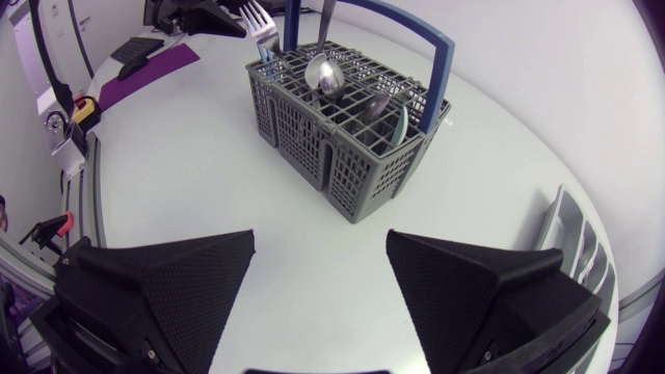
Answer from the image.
> Tell me how far into the scene the point at x=311, y=26 sits, measured from the camera. Use centimeters.
About 73.1 centimeters.
> How distant is the point at x=142, y=94 from the point at x=205, y=244? Use centimeters.
61.1 centimeters or so.
> I'm trying to figure out if the point at x=142, y=94 or the point at x=205, y=244 is closer to the camera. Which?
It's the point at x=205, y=244.
> How far away does the point at x=475, y=78 sit from the point where this was shot? Use centimeters.
Somewhere near 54.1 centimeters.
> Distance of the point at x=477, y=105 from camera < 30 centimeters? Write 1 for yes and 0 for no.
0
> Please estimate how far the point at x=484, y=31 lies from the point at x=253, y=63. Use centimeters.
Around 60.5 centimeters, point to point.
> Distance, the point at x=477, y=105 to the point at x=311, y=26? Use centimeters.
Just about 61.4 centimeters.
